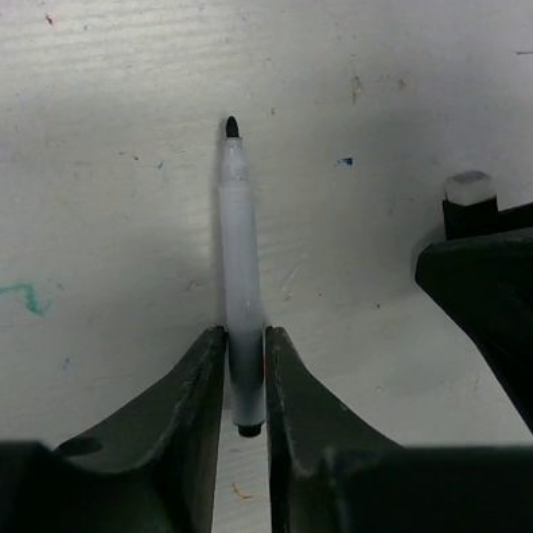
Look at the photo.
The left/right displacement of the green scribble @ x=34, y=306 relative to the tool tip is fifty-four millimetres left.
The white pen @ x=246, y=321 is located five millimetres from the end effector's fingertips.
